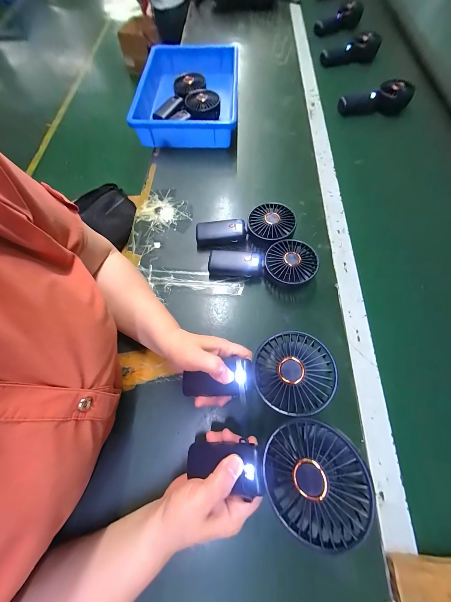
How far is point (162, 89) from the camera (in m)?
0.533
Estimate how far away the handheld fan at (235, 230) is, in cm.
40.8
